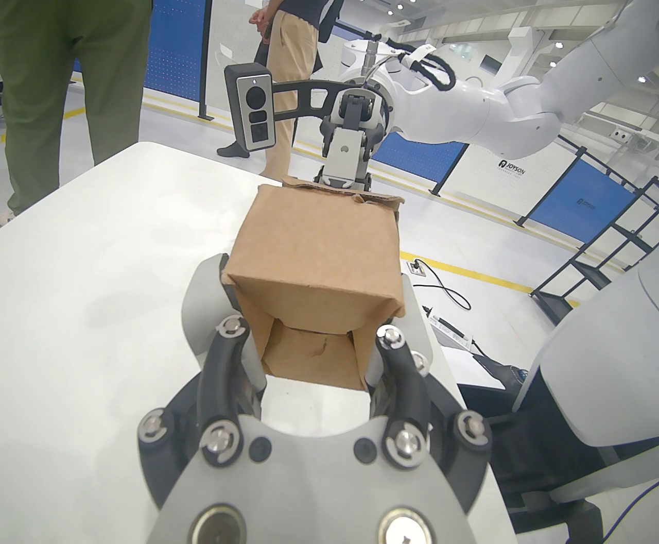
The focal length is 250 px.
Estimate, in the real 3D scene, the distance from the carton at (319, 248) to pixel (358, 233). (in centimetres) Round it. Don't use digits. two centimetres
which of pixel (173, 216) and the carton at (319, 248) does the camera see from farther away pixel (173, 216)
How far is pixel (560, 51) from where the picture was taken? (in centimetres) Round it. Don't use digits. three hundred thirty-five centimetres
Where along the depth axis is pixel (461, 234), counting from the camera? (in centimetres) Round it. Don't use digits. two hundred forty-nine centimetres
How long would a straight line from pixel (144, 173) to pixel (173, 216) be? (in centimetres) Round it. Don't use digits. fourteen centimetres
